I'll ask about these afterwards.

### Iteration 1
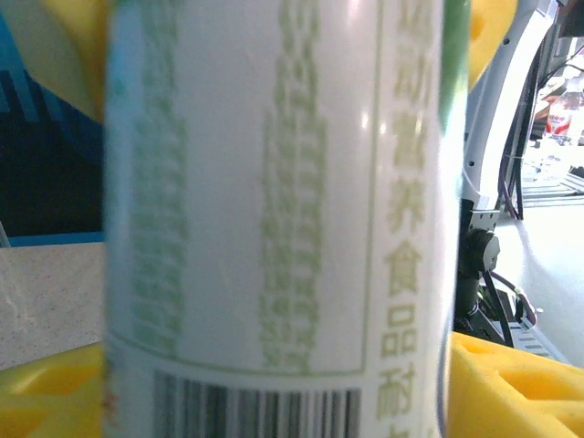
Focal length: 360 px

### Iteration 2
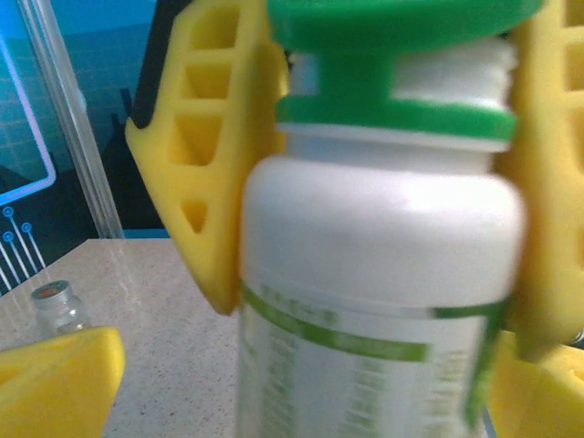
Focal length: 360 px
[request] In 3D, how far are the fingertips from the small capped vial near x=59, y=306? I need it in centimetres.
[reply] ~41.6 centimeters.

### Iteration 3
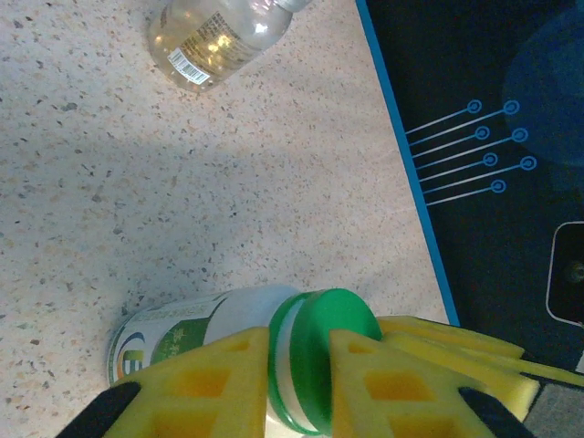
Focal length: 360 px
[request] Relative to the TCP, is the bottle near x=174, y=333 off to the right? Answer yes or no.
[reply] No.

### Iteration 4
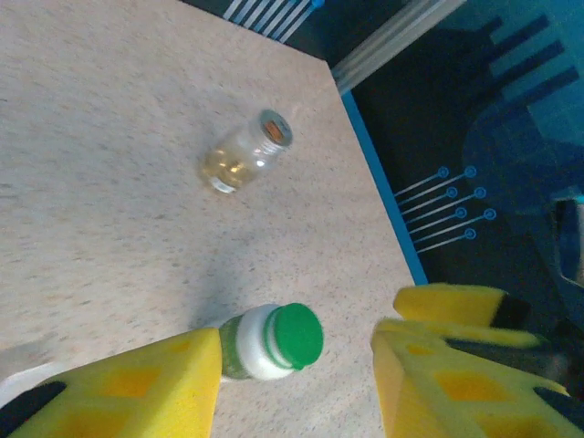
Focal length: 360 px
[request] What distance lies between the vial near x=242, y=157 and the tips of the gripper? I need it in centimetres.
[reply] ~24.5 centimeters.

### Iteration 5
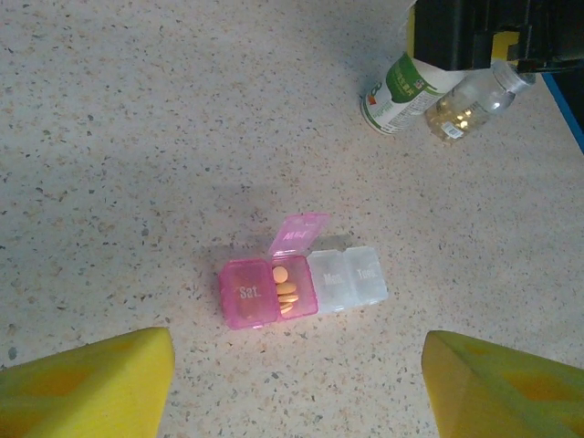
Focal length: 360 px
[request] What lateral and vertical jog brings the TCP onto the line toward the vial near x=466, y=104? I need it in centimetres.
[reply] 16.6 centimeters right; 1.5 centimeters up.

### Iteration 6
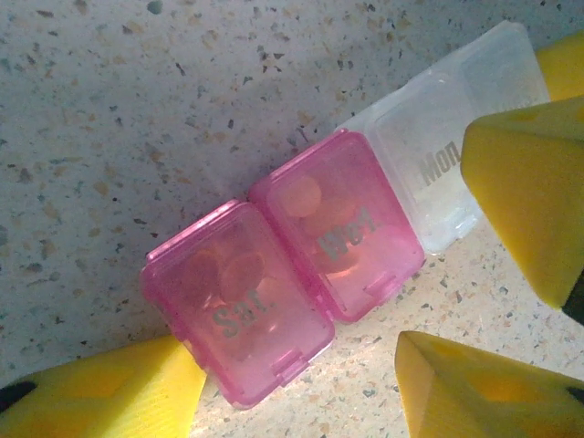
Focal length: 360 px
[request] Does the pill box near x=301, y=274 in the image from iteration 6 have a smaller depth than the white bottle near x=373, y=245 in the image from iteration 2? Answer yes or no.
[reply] No.
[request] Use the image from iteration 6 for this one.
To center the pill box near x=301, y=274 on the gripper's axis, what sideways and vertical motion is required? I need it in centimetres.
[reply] 0.1 centimeters right; 2.6 centimeters up.
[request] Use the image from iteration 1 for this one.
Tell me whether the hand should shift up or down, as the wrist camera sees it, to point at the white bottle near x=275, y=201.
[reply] Up.
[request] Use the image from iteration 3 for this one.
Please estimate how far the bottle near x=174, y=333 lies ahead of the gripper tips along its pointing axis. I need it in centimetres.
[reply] ~2.4 centimeters.
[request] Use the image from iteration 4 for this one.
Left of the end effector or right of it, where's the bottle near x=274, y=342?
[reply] Left.
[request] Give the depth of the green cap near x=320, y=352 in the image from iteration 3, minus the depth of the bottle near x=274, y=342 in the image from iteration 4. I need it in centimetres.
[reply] -12.5 centimeters.
